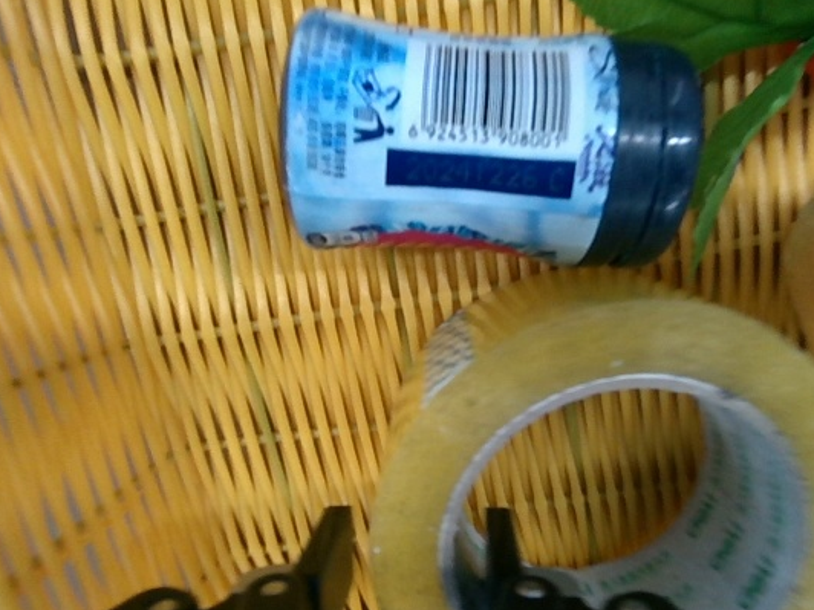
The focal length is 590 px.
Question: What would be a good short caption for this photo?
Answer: Container and tape roll on yellow wicker

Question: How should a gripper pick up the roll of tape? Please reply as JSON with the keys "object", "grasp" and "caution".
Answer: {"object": "roll of tape", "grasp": "pinch the ring wall with one finger inside the hole and the other outside", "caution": "avoid bumping the container lying beside it"}

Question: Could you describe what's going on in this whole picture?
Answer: A small container with a blue and white label and a dark lid lies on its side on a yellow woven surface, near a large roll of yellowish tape. Green leaves poke in at the top right corner. The dark tips of a gripper show at the bottom edge.

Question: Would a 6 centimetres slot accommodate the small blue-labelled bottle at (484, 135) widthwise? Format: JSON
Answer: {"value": true}

